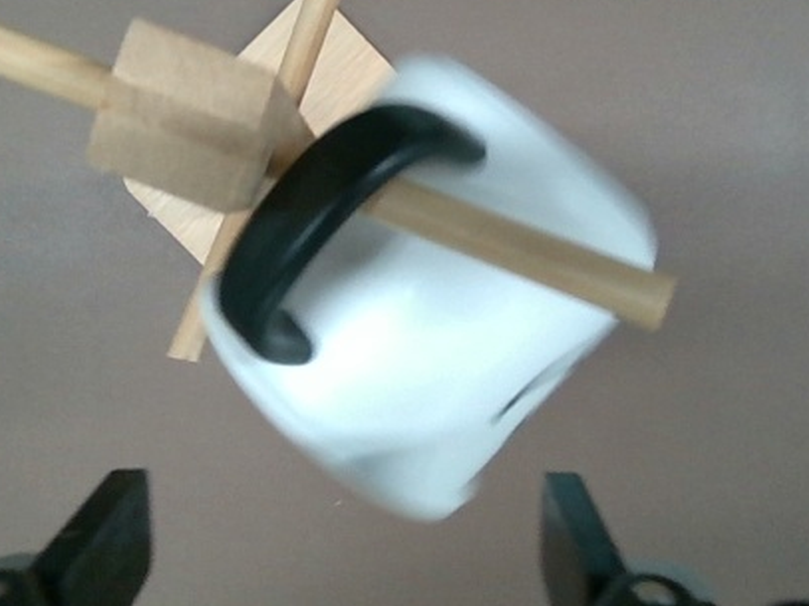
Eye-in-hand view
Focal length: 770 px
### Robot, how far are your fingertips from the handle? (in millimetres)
74 millimeters

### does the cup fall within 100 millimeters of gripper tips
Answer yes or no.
Yes

